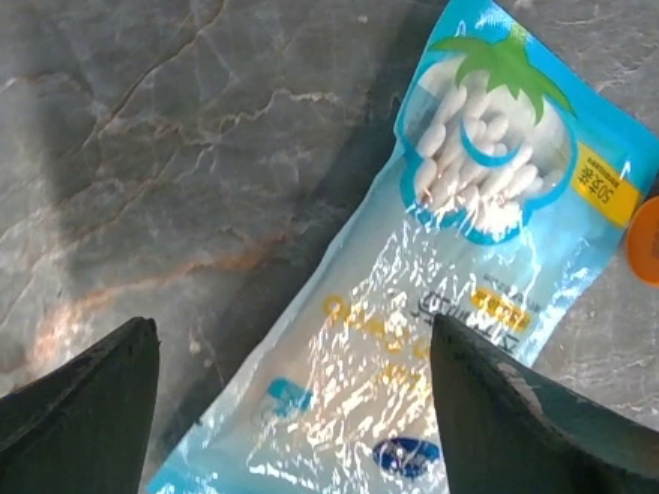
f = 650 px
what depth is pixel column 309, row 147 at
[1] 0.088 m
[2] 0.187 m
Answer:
2
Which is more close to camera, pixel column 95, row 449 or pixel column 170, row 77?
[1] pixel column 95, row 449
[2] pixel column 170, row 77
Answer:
1
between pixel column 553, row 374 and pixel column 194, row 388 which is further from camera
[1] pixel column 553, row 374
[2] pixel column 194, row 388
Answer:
1
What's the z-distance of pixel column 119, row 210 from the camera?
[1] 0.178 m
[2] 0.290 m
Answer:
1
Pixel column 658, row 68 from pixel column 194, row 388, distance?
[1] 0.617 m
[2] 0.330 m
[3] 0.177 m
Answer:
3
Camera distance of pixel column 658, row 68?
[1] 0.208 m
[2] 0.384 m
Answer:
1
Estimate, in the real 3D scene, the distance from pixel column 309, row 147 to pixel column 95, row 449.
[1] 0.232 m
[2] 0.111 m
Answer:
2
